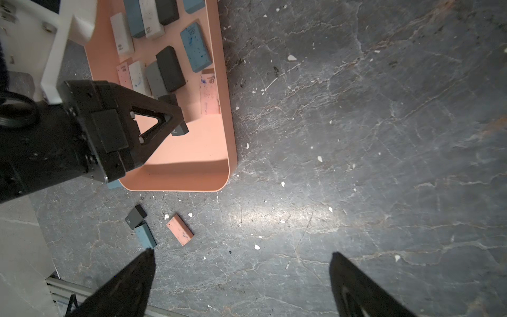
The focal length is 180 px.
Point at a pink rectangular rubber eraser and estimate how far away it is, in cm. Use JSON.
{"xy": [177, 226], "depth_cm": 28.9}
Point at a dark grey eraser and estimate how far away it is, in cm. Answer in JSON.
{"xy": [164, 18], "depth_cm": 22.0}
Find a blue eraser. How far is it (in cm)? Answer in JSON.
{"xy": [199, 58], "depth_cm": 21.4}
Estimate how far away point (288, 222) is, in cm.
23.0
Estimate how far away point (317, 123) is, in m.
0.19
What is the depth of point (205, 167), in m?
0.26
